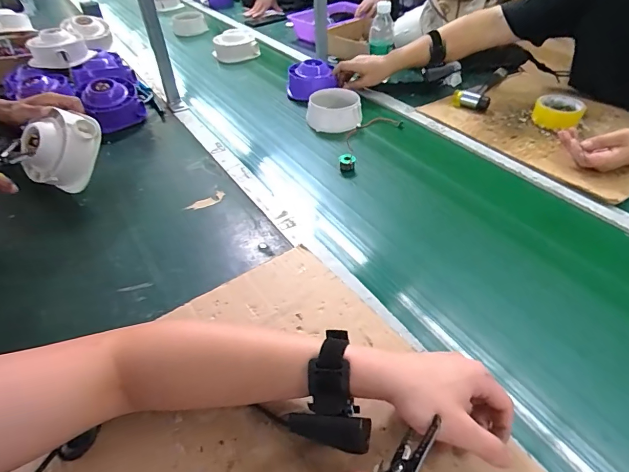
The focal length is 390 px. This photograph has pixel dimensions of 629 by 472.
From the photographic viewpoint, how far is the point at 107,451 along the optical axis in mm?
370

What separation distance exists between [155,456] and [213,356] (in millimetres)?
113

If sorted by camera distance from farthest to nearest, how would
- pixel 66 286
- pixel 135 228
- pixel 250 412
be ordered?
pixel 135 228 > pixel 66 286 > pixel 250 412

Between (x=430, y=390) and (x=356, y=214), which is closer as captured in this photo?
(x=430, y=390)

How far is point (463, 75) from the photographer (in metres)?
1.031

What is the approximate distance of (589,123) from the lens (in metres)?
0.830

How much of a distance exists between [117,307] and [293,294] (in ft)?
0.746

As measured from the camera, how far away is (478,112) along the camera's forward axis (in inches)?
35.11

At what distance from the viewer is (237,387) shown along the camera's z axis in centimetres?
35.8

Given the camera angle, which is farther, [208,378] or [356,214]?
[356,214]

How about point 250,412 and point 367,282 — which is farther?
point 367,282

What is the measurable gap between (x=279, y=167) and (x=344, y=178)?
0.128 meters

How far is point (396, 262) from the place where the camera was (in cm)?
59.7

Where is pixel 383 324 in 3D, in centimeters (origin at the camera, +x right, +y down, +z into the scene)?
(8.3, 10.7, 47.0)

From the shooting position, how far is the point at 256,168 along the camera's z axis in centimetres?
74.2

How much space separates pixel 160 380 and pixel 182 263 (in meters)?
0.231

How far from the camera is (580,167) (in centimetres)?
70.3

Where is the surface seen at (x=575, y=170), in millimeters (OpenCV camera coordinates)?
(472, -119, 705)

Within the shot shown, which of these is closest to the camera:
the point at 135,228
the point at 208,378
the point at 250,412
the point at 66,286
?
the point at 208,378

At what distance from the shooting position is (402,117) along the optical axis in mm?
905

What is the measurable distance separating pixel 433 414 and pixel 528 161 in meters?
0.592

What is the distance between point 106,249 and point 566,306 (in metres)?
0.672

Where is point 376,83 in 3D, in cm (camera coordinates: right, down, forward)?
(15.9, -39.1, 100.0)
